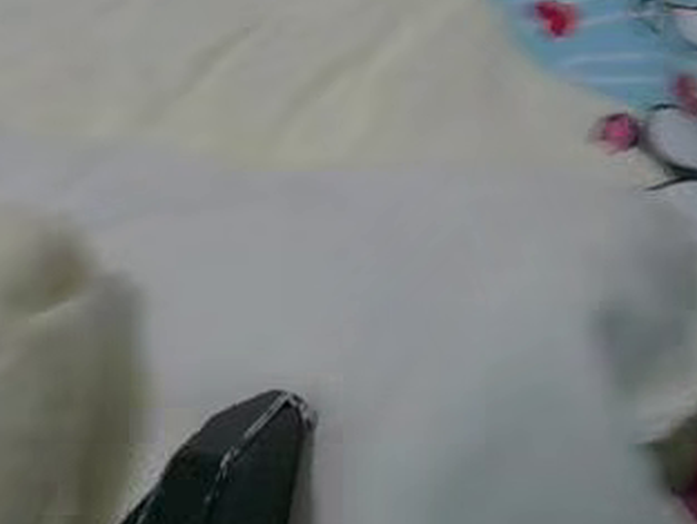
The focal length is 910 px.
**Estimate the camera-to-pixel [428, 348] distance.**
11.6 centimeters

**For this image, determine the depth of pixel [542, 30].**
25.9 centimeters

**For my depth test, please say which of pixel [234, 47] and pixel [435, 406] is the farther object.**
Pixel [234, 47]

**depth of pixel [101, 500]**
11.0 centimeters

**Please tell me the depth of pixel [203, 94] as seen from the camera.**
27.0 centimeters

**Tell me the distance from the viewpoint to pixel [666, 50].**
24.4 centimeters

